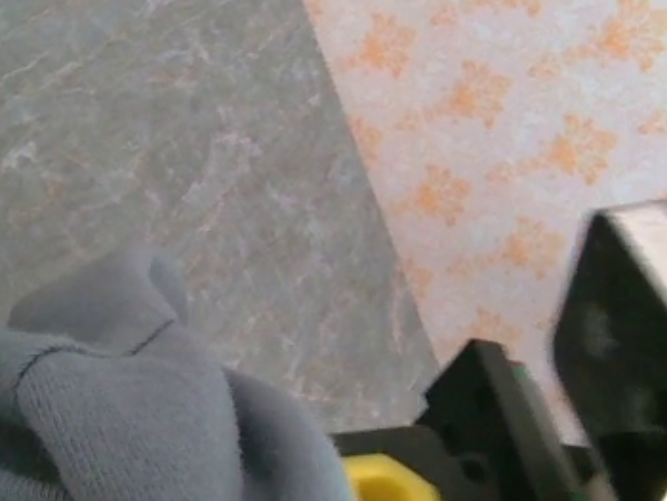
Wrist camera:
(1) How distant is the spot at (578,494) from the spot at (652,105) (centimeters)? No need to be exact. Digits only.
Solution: 52
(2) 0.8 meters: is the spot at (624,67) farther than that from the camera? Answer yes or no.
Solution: no
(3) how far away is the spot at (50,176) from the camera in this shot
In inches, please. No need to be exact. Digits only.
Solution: 15
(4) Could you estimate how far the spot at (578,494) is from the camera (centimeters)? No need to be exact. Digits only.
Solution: 16
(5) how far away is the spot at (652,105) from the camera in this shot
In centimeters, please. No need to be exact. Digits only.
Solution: 62
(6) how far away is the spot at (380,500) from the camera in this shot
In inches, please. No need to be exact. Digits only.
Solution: 6
